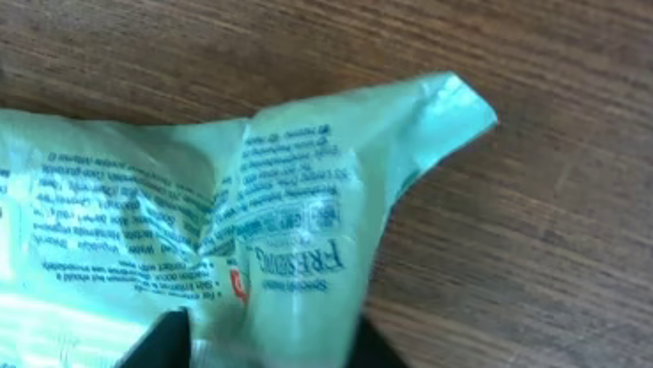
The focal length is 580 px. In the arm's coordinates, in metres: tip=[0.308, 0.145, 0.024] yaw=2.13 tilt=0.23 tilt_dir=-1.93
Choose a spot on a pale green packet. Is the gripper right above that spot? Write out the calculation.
Pale green packet: at (99, 225)
Going straight down, the gripper lands at: (264, 339)
Error right in the picture ≈ -0.028 m
Error up in the picture ≈ 0.018 m
Picture right, in the arm's axes = (cos(yaw), sin(yaw)) = (cos(2.13), sin(2.13)) = (-0.531, 0.848)
Picture up, in the arm's axes = (-sin(yaw), cos(yaw)) = (-0.848, -0.531)
Move = error right * picture right + error up * picture up = -0.028 * (-0.531, 0.848) + 0.018 * (-0.848, -0.531) = (0.000, -0.033) m
New position = tip + move = (0.308, 0.145) + (0.000, -0.033) = (0.308, 0.112) m
Length of the move = sqrt(0.000^2 + (-0.033)^2) = 0.033 m
Lined up (within 0.02 m)? 0.033 >= 0.02, so no
